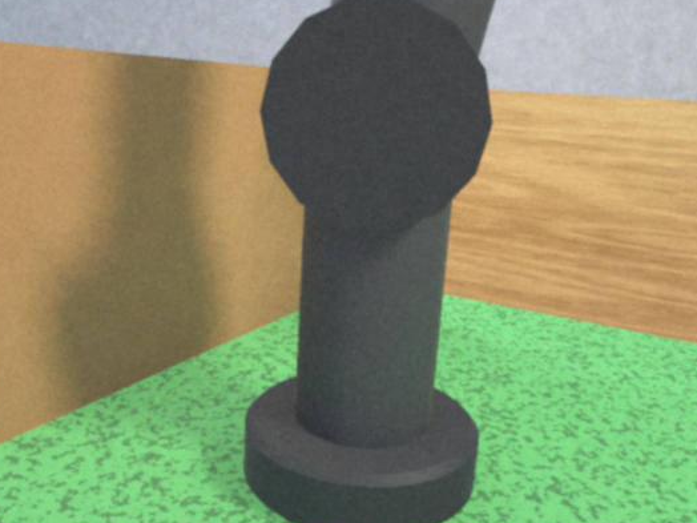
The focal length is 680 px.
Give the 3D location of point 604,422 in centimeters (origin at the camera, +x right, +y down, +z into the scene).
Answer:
(17.2, 10.8, 45.6)

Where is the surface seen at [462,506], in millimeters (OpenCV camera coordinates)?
(57, 124, 344)

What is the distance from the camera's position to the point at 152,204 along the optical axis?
453 mm

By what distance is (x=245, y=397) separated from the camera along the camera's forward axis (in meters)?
0.460

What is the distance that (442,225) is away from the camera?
0.324m

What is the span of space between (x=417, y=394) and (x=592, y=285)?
629 millimetres

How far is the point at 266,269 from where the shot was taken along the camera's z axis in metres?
0.584

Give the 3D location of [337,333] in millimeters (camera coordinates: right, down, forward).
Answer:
(-6, 34, 325)

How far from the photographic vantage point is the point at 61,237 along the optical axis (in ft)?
1.297

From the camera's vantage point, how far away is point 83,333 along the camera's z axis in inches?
16.60

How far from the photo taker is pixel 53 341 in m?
0.403

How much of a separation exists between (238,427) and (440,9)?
27.0 cm

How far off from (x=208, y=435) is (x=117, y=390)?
0.290 feet

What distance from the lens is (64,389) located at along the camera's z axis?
1.367 feet

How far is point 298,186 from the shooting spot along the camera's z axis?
0.958 ft
